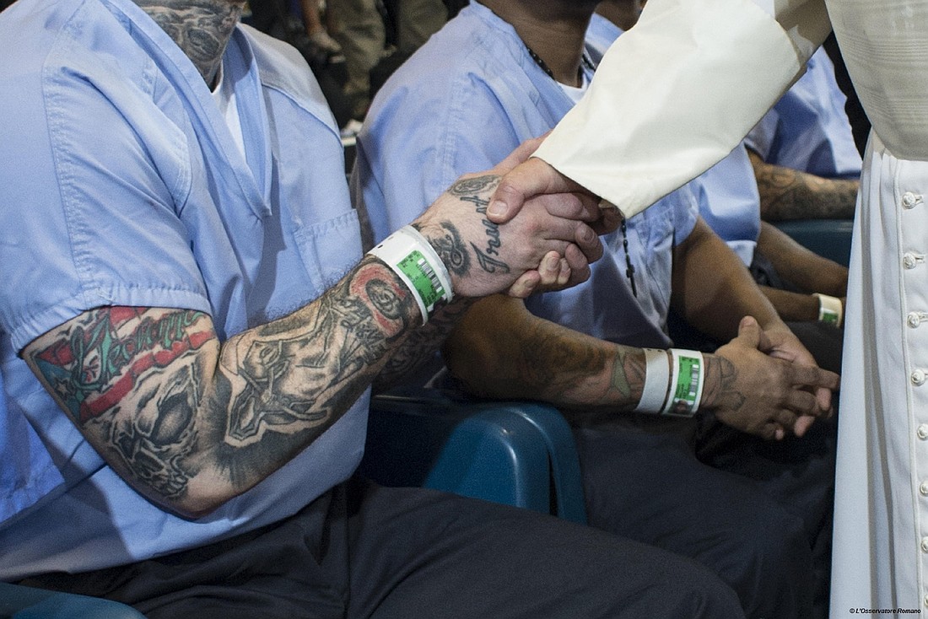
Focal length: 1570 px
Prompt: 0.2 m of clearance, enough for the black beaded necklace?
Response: Yes.

